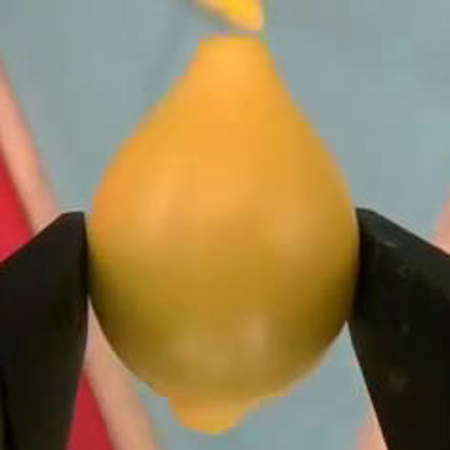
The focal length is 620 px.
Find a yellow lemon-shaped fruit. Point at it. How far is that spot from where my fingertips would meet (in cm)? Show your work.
Where the fingertips would meet: at (200, 245), depth ≈ 11.0 cm
Yellow lemon-shaped fruit: at (224, 235), depth ≈ 8.8 cm
Forward = object depth - fingertip depth = 8.8 - 11.0 = -2.2 cm
Right of the fingertips ≈ 0.1 cm
Down from the fingertips ≈ -0.5 cm
Total distance = sqrt(forward^2 + right^2 + down^2) = sqrt((-2.2)^2 + 0.1^2 + (-0.5)^2) = 2.3 cm
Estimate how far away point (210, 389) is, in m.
0.092
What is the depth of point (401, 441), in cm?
7.2
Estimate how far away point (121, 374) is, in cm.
21.7
